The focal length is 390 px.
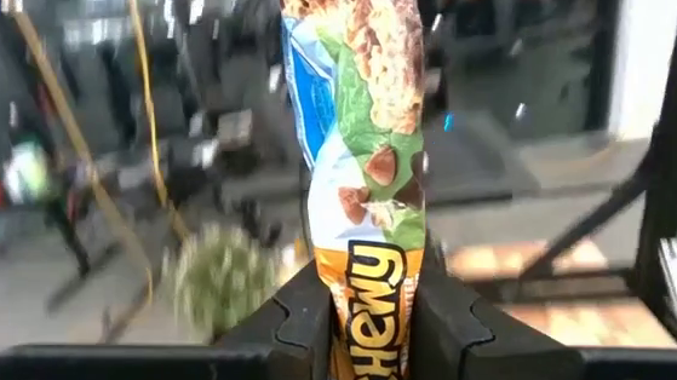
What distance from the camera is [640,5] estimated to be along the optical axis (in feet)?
10.10

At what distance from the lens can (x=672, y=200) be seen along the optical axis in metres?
0.56

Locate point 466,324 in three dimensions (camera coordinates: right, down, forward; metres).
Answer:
(0.021, 0.022, 0.064)

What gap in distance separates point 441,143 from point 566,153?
9.000 ft

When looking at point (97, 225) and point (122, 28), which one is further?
point (97, 225)

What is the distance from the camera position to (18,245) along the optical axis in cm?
389.9

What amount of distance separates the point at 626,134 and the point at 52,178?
4351 millimetres

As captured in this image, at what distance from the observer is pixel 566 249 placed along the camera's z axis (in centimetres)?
62.6

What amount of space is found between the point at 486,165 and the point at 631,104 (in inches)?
122.41

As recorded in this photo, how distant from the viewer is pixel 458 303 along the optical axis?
2.82 inches

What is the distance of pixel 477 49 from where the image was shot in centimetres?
358.4

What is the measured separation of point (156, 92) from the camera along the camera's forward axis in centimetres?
305.4

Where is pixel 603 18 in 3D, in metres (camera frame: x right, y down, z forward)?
(2.161, -1.399, 3.297)

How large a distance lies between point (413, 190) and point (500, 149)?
3.728ft

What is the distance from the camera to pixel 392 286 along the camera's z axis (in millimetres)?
82

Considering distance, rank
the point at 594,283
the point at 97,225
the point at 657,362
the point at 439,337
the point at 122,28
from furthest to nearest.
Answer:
the point at 97,225
the point at 122,28
the point at 594,283
the point at 439,337
the point at 657,362

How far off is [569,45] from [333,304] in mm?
4110

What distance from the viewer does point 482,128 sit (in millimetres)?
1318

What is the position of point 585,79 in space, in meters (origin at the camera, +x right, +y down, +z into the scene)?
(2.167, -0.973, 3.534)

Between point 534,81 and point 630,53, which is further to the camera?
point 534,81

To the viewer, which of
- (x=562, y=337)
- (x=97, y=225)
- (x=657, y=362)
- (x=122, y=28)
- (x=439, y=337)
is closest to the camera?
(x=657, y=362)

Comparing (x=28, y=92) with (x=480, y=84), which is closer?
(x=28, y=92)

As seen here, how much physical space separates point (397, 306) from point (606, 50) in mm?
4104
